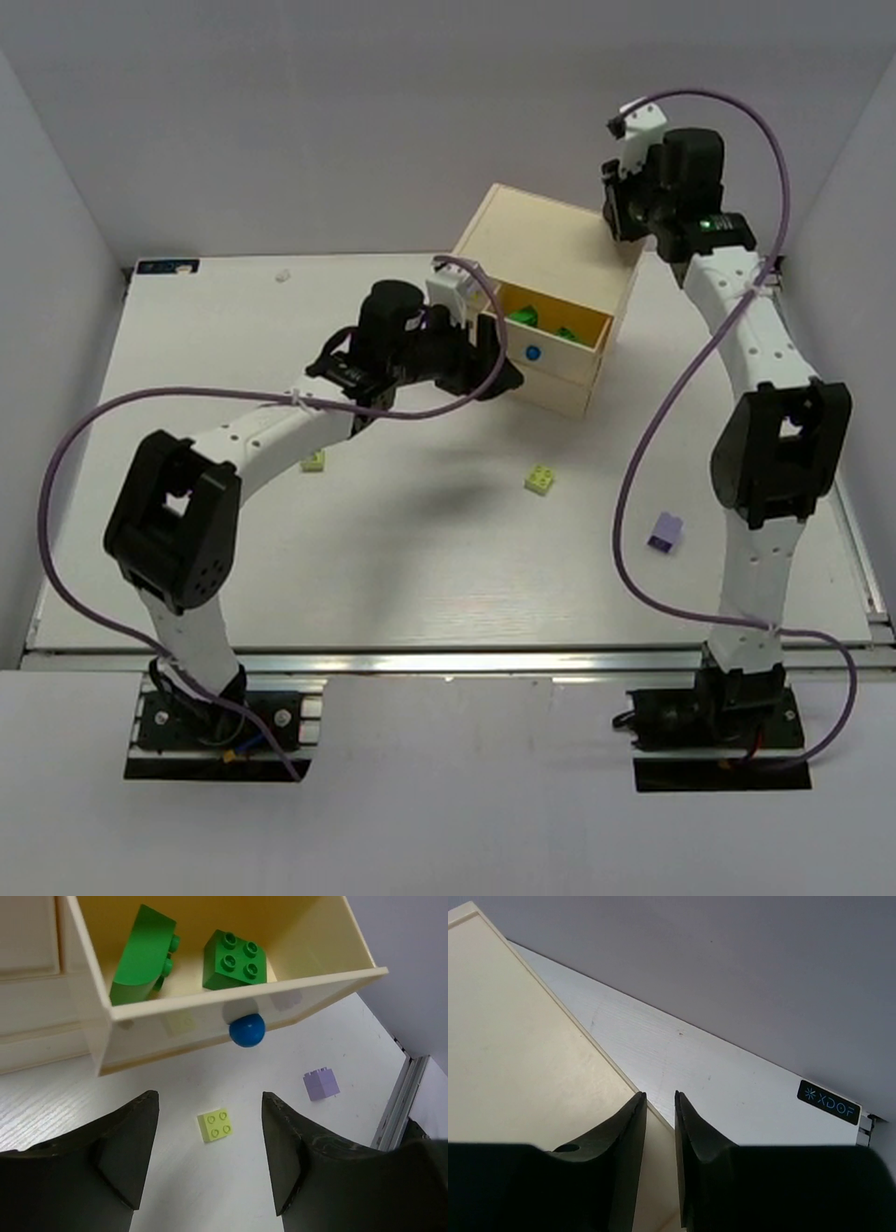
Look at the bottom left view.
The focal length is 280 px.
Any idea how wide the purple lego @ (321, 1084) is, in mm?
~42 mm
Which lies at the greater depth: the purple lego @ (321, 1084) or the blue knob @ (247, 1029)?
The purple lego
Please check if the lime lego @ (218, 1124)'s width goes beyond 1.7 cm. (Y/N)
Y
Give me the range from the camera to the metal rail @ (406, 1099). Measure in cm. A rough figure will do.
~54 cm
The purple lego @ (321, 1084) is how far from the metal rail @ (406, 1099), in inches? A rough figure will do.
~10 in
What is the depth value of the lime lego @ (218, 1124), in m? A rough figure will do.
~0.32 m
